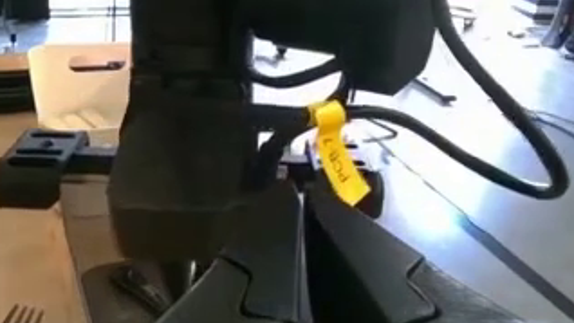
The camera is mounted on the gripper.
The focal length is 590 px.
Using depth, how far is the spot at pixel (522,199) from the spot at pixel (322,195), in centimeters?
242.9 cm.

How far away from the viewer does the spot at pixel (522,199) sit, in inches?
92.4 in.

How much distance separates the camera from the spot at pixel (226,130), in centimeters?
24.5 cm.

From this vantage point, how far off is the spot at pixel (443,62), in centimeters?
369.8 cm.

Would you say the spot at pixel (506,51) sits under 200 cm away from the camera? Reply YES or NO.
NO.

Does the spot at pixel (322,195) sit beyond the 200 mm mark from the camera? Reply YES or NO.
NO.

